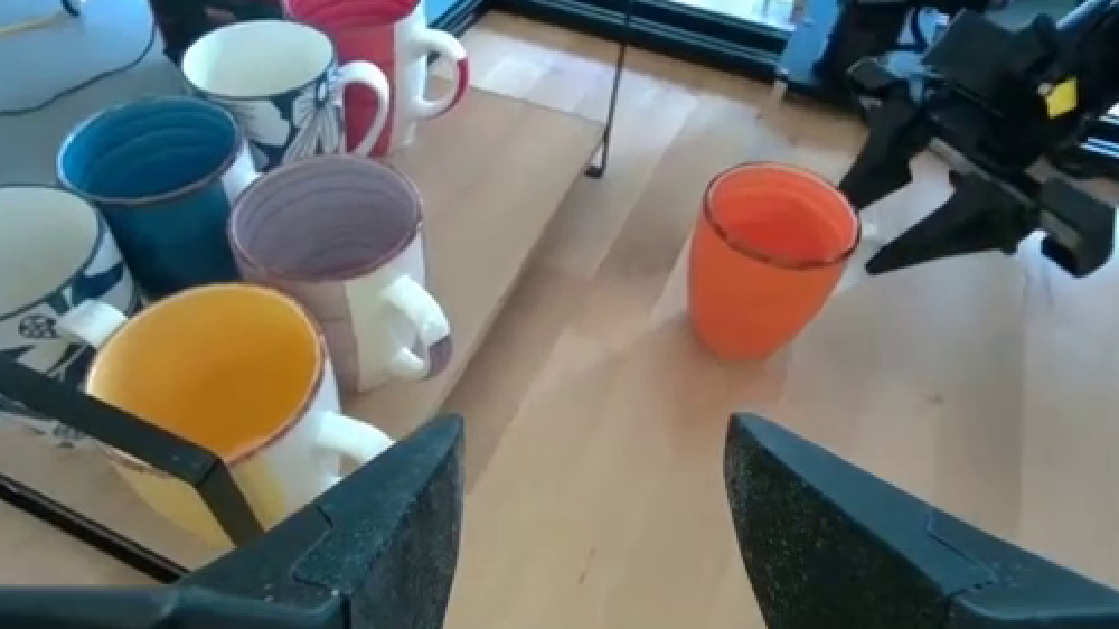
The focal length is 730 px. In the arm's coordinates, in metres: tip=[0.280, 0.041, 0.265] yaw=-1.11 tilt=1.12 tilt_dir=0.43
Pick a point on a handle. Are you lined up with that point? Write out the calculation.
Handle: pixel (356, 72)
Where the gripper would land if it went straight down: below the picture
Offset right in the picture ~ -0.101 m
Offset up in the picture ~ 0.327 m
Picture right, in the arm's axes = (cos(yaw), sin(yaw)) = (cos(-1.11), sin(-1.11)) = (0.445, -0.896)
Picture up, in the arm's axes = (-sin(yaw), cos(yaw)) = (0.896, 0.445)
Move = offset right * picture right + offset up * picture up = -0.101 * (0.445, -0.896) + 0.327 * (0.896, 0.445) = (0.248, 0.236) m
Target = tip + move = (0.280, 0.041) + (0.248, 0.236) = (0.528, 0.277) m
Distance to move = sqrt(0.248**2 + 0.236**2) = 0.342 m
Lined up (within 0.02 m)? 0.342 >= 0.02, so no
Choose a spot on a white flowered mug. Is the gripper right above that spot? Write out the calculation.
White flowered mug: pixel (262, 68)
Where the gripper would land if it went straight down: below the picture
Offset right in the picture ~ -0.154 m
Offset up in the picture ~ 0.324 m
Picture right, in the arm's axes = (cos(yaw), sin(yaw)) = (cos(-1.11), sin(-1.11)) = (0.445, -0.896)
Picture up, in the arm's axes = (-sin(yaw), cos(yaw)) = (0.896, 0.445)
Move = offset right * picture right + offset up * picture up = -0.154 * (0.445, -0.896) + 0.324 * (0.896, 0.445) = (0.222, 0.282) m
Target = tip + move = (0.280, 0.041) + (0.222, 0.282) = (0.502, 0.323) m
Distance to move = sqrt(0.222**2 + 0.282**2) = 0.359 m
Lined up (within 0.02 m)? 0.359 >= 0.02, so no
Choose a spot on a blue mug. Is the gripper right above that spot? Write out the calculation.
Blue mug: pixel (153, 160)
Where the gripper would land if it went straight down: below the picture
Offset right in the picture ~ -0.197 m
Offset up in the picture ~ 0.256 m
Picture right, in the arm's axes = (cos(yaw), sin(yaw)) = (cos(-1.11), sin(-1.11)) = (0.445, -0.896)
Picture up, in the arm's axes = (-sin(yaw), cos(yaw)) = (0.896, 0.445)
Move = offset right * picture right + offset up * picture up = -0.197 * (0.445, -0.896) + 0.256 * (0.896, 0.445) = (0.142, 0.290) m
Target = tip + move = (0.280, 0.041) + (0.142, 0.290) = (0.422, 0.331) m
Distance to move = sqrt(0.142**2 + 0.290**2) = 0.323 m
Lined up (within 0.02 m)? 0.323 >= 0.02, so no
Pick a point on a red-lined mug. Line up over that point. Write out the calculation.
Red-lined mug: pixel (356, 1)
Where the gripper would land if it went straight down: below the picture
Offset right in the picture ~ -0.115 m
Offset up in the picture ~ 0.412 m
Picture right, in the arm's axes = (cos(yaw), sin(yaw)) = (cos(-1.11), sin(-1.11)) = (0.445, -0.896)
Picture up, in the arm's axes = (-sin(yaw), cos(yaw)) = (0.896, 0.445)
Move = offset right * picture right + offset up * picture up = -0.115 * (0.445, -0.896) + 0.412 * (0.896, 0.445) = (0.318, 0.286) m
Target = tip + move = (0.280, 0.041) + (0.318, 0.286) = (0.598, 0.327) m
Distance to move = sqrt(0.318**2 + 0.286**2) = 0.428 m
Lined up already (within 0.02 m)? 0.428 >= 0.02, so no
